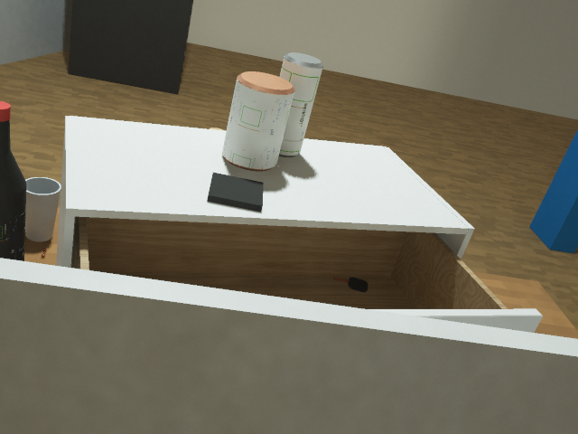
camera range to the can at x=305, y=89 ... 0.791 metres
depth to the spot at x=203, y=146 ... 0.804 metres
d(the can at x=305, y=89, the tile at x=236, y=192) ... 0.189 metres
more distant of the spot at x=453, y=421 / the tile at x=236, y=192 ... The tile at x=236, y=192
